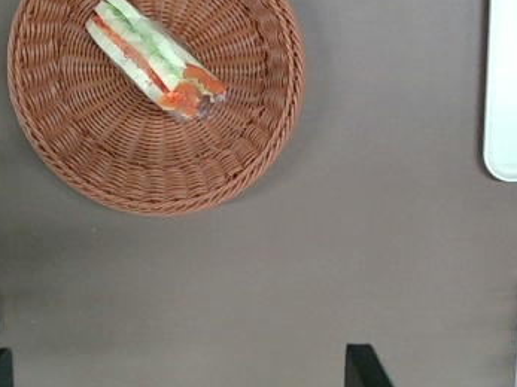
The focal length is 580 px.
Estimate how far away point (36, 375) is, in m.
0.689
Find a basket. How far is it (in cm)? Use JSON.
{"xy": [90, 124], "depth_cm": 62.0}
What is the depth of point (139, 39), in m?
0.529
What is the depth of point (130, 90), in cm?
61.3
